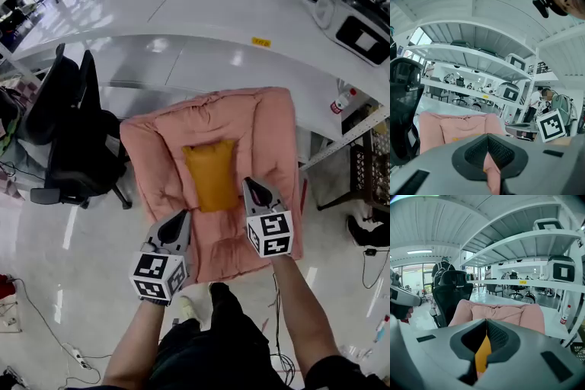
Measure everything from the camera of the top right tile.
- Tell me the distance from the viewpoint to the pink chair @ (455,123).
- 37.1 centimeters
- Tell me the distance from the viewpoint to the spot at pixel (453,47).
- 52.1 centimeters
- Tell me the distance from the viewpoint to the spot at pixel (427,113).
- 26.7 centimeters
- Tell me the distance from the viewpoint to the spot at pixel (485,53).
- 59.4 centimeters
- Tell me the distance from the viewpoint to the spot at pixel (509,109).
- 126.9 centimeters
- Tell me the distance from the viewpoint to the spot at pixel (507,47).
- 84.4 centimeters
